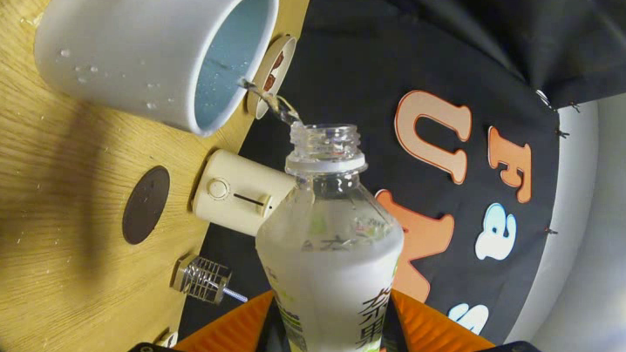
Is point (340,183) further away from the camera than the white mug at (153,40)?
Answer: Yes
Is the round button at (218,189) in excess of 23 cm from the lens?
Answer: Yes
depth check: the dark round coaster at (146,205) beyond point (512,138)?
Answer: No
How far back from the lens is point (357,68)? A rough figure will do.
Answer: Estimated at 80 cm.
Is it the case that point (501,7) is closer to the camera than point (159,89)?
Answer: No
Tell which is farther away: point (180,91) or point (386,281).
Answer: point (386,281)
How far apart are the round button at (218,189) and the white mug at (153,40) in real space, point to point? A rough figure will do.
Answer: Straight line: 31 cm.
